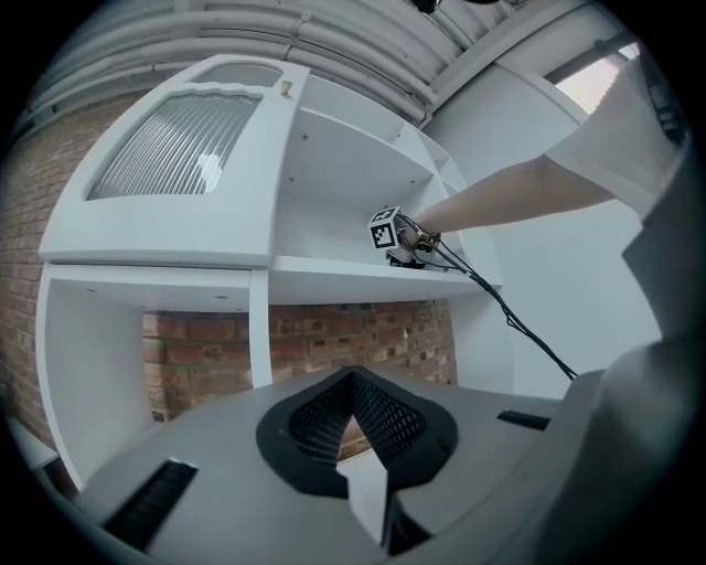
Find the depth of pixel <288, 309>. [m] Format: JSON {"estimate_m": 0.432}
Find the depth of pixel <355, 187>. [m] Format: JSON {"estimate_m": 0.446}
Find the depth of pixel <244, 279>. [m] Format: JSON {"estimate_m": 0.127}
